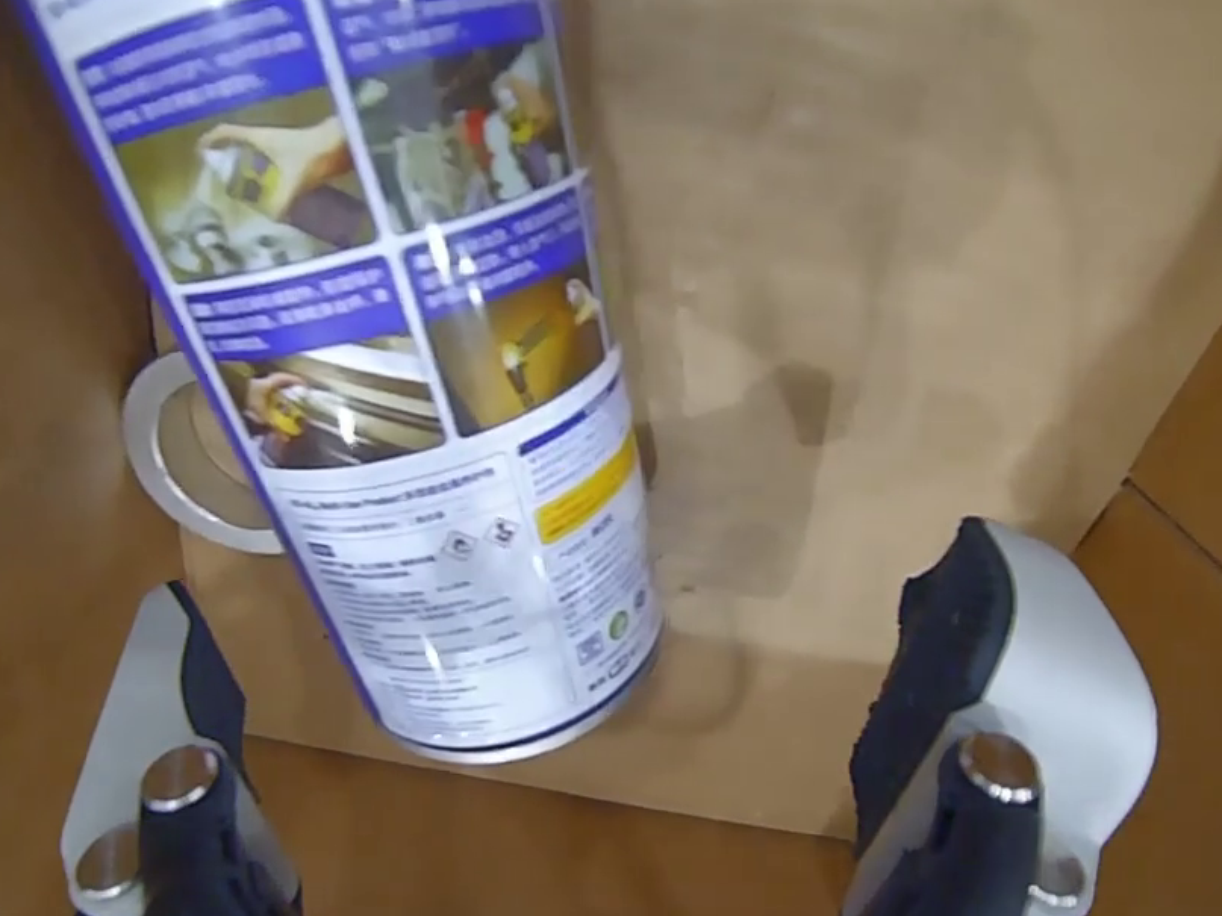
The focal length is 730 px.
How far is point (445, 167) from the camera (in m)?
0.079
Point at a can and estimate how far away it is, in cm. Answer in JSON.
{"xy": [379, 267], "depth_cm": 8.2}
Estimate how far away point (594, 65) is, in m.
0.122
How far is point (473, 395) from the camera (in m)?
0.093
